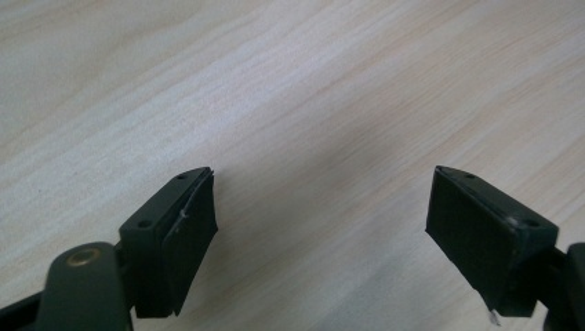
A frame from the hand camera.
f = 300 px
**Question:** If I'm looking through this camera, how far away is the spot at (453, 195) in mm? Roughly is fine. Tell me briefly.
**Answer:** Maybe 85mm.

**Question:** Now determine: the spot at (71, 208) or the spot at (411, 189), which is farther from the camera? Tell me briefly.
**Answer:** The more distant is the spot at (411, 189).

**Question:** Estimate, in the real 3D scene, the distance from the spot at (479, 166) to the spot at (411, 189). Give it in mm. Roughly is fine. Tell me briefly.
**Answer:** I'd say 36mm.

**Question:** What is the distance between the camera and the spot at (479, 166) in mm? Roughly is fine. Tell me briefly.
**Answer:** About 136mm from the camera.

